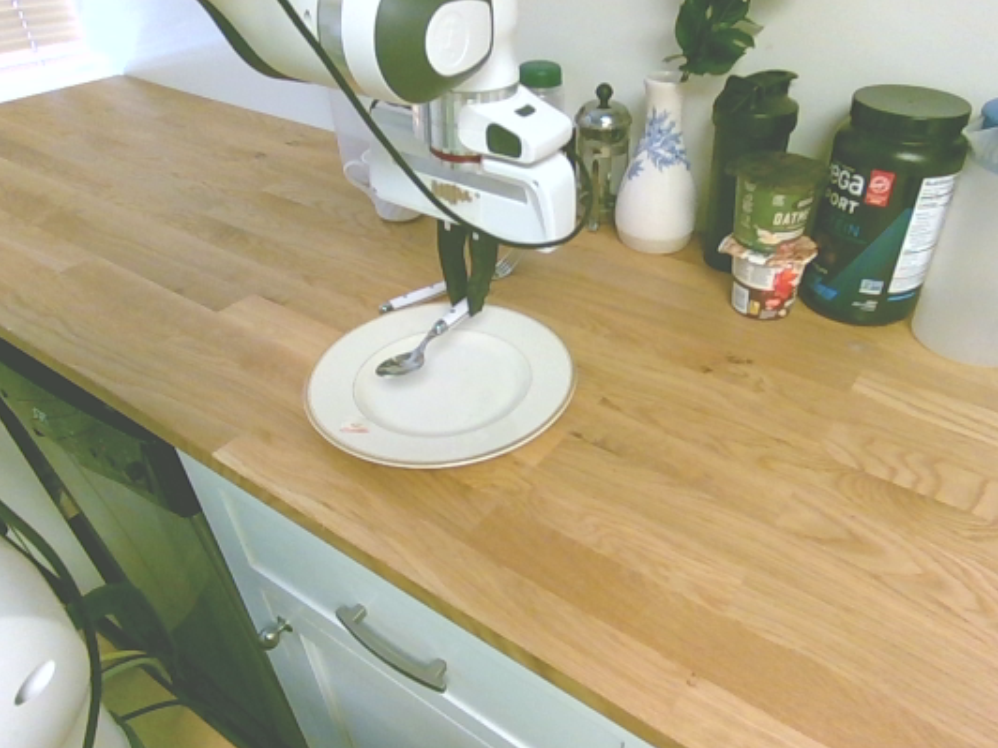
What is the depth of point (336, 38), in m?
0.458
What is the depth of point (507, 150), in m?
0.563
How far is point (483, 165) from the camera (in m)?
0.598
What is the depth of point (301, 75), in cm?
50.9
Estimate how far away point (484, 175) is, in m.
0.608
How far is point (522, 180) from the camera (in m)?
0.589
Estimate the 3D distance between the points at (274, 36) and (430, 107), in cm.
12.1
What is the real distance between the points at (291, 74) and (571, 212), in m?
0.232
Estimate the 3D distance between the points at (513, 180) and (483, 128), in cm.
5.1
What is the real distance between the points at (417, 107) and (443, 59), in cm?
10.9
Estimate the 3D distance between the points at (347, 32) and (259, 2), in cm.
7.2
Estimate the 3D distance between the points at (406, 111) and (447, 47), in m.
0.170
